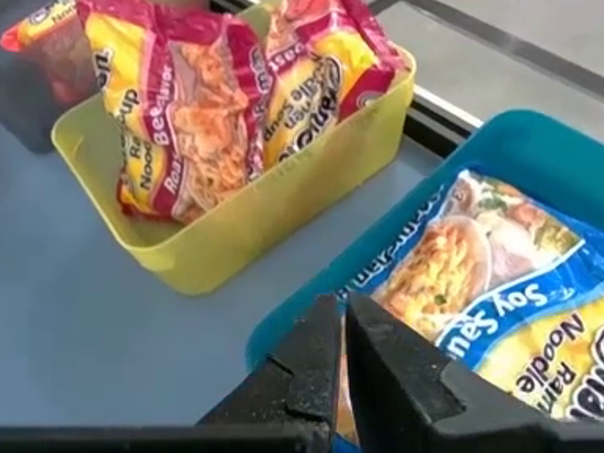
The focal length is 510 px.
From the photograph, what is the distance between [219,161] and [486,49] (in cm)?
158.5

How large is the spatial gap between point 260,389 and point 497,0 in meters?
1.97

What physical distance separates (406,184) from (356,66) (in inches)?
3.37

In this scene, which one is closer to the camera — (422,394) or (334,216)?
(422,394)

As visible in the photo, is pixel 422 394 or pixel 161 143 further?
pixel 161 143

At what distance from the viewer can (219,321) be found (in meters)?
0.28

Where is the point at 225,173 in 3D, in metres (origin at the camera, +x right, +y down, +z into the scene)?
(-0.039, -0.027, 0.262)

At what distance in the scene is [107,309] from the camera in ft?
0.98

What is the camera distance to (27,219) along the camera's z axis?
34.9cm

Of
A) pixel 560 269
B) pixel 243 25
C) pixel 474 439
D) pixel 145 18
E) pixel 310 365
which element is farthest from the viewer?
pixel 145 18

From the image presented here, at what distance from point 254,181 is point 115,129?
11.3 centimetres

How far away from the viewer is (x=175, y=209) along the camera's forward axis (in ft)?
0.95

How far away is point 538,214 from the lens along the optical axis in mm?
225

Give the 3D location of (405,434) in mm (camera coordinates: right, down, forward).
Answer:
(14, 27, 67)

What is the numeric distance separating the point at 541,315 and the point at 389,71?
0.442 feet

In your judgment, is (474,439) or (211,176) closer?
(474,439)

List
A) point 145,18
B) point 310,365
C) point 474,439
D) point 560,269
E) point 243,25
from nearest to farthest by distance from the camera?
point 474,439 → point 310,365 → point 560,269 → point 243,25 → point 145,18

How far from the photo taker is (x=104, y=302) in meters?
0.30

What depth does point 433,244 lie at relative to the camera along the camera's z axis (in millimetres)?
215

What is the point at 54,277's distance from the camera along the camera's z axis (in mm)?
317

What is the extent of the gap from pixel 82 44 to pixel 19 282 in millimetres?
163

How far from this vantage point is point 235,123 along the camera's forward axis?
25.4 cm

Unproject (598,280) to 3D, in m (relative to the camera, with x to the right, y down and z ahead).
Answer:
(0.124, 0.023, 0.213)
